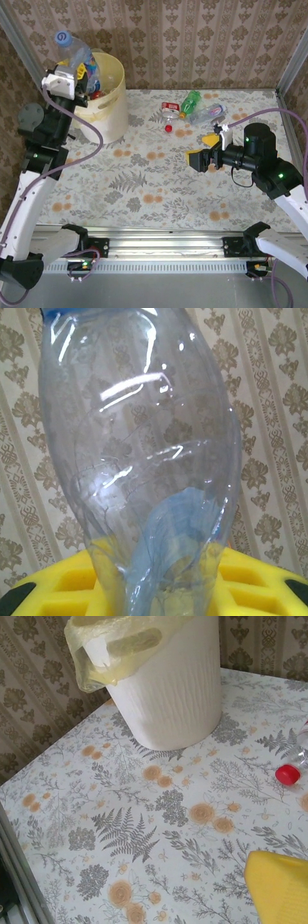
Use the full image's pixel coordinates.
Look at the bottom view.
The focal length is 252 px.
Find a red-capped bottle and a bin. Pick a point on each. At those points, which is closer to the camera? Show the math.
Red-capped bottle: pixel (296, 767), depth: about 38.9 cm
Bin: pixel (174, 687), depth: about 43.7 cm
Compare the depths: 38.9 < 43.7
Answer: red-capped bottle
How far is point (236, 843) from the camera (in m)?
0.39
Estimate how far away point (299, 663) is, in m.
0.55
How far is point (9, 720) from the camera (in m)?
0.73
